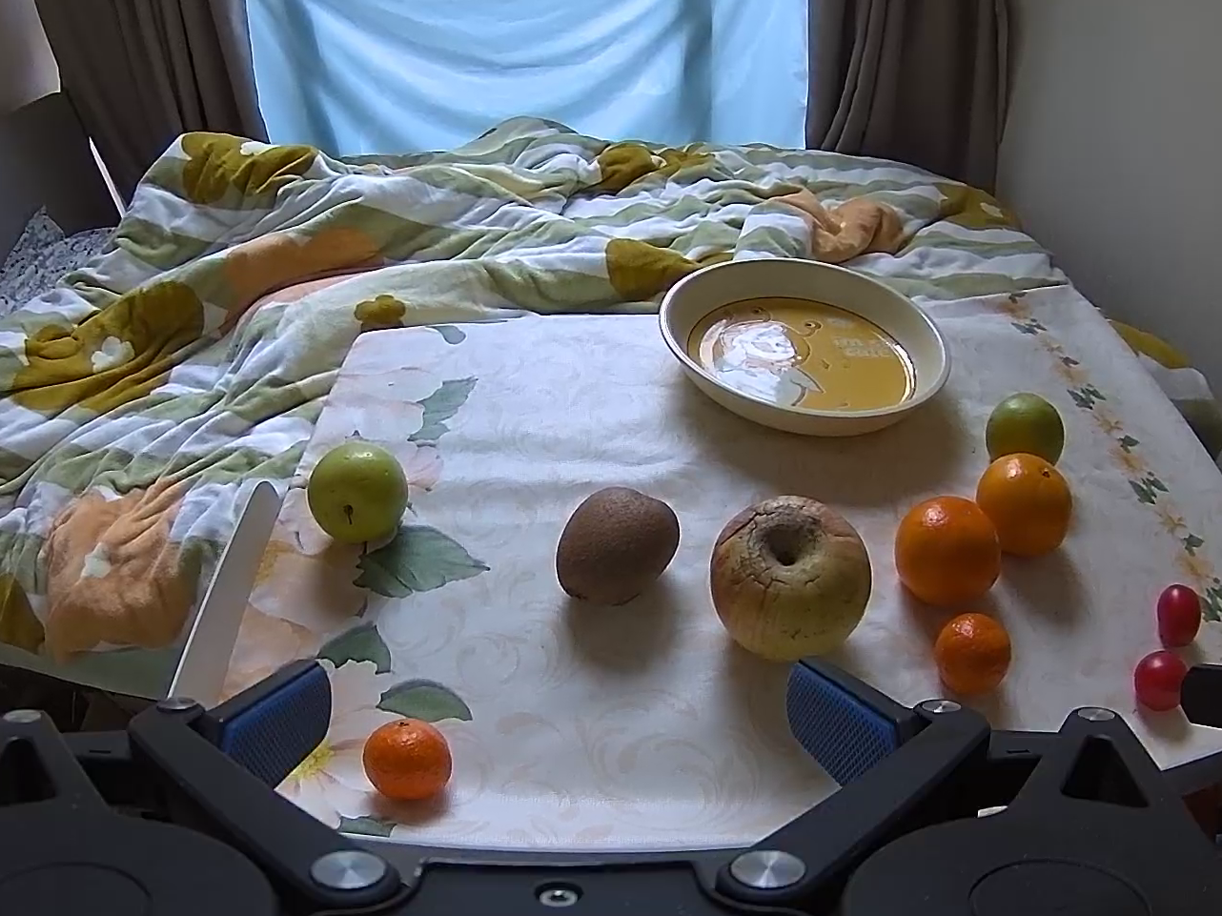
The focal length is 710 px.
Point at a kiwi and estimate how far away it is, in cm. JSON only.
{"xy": [615, 546], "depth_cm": 32.0}
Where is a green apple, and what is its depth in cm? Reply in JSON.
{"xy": [358, 492], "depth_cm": 35.2}
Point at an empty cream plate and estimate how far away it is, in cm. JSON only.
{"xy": [804, 356], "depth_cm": 46.1}
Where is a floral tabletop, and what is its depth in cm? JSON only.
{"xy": [559, 428], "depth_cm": 43.3}
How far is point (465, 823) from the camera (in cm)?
25.7
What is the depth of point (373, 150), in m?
1.537
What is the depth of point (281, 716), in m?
0.117
